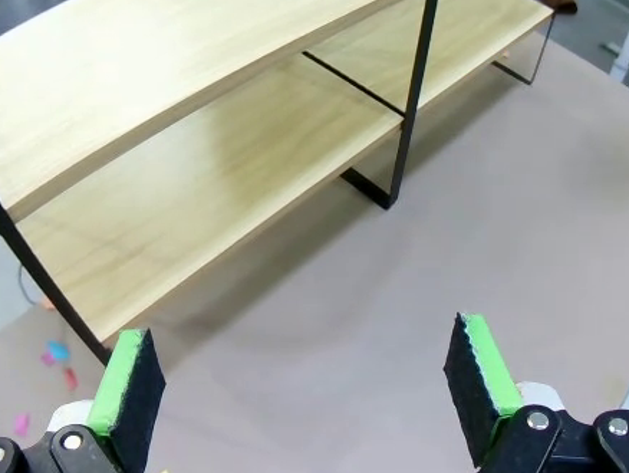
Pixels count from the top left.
Q: depth from camera for the spot at pixel (102, 43)
A: 348 millimeters
Q: Which of the spot at pixel (197, 403) and the spot at pixel (297, 281) is the camera farther from?
A: the spot at pixel (297, 281)
Q: What depth would a depth sensor at the camera report for the spot at pixel (609, 298)?
A: 622 millimeters
